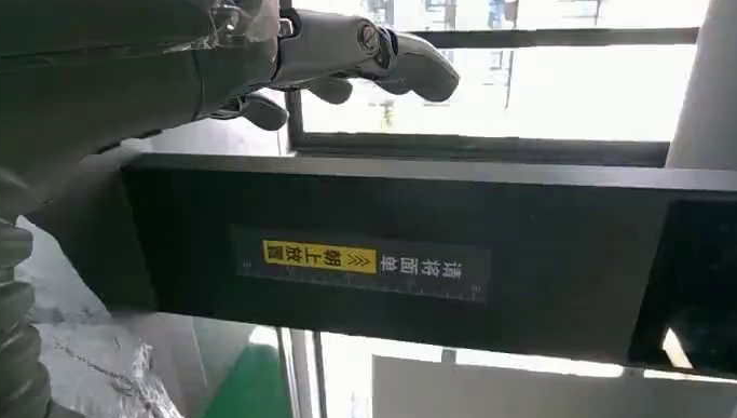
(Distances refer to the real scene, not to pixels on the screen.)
The direct distance between point column 718, row 106 and point column 569, row 24 works out to 62 centimeters.
Seen from the camera, point column 640, row 209 lies at a depth of 29 centimeters.
The camera is separated from point column 569, row 24 by 186 centimeters.
The camera is separated from point column 647, row 124 by 191 centimeters.
The distance from the camera to point column 718, row 106 is 153 centimeters.
